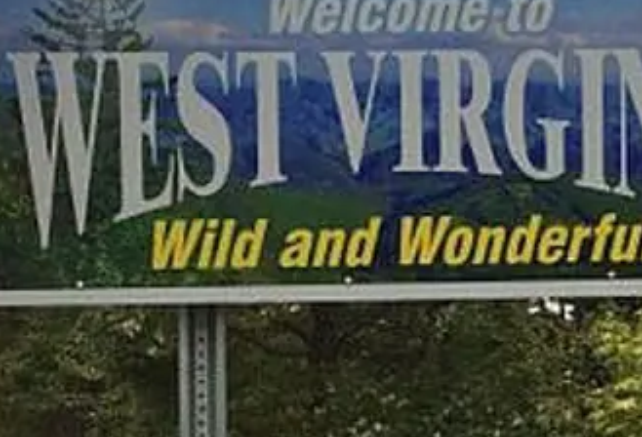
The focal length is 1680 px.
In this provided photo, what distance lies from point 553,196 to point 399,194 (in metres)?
0.40

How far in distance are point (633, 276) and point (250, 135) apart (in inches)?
41.5

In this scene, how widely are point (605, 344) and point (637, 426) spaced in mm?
1184

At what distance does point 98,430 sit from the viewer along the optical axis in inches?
1123

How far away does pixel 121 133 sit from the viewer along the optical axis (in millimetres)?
4320

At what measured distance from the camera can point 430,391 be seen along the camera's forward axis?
21317mm

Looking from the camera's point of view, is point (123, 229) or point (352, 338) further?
point (352, 338)

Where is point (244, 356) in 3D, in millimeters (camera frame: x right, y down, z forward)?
(-1020, 1847, 22552)

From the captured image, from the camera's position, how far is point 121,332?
21.3 meters

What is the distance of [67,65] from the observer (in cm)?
432

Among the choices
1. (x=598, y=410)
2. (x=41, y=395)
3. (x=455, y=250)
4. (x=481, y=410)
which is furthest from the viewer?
(x=41, y=395)

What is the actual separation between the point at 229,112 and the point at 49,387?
86.6 feet

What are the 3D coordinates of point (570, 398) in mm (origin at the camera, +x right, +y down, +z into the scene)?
(3017, 2181, 20104)

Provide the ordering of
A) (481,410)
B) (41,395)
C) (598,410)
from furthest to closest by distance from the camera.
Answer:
(41,395) > (481,410) > (598,410)

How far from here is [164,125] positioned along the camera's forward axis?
431 centimetres

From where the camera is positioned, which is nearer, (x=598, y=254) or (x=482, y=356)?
(x=598, y=254)

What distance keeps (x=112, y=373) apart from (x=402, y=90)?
18906mm

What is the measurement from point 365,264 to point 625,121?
0.77 metres

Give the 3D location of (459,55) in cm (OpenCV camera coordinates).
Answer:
(36, -42, 433)

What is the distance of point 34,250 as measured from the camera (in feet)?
14.2

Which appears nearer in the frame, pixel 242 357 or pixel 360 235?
pixel 360 235

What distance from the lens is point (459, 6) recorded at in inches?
170

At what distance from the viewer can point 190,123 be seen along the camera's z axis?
432cm
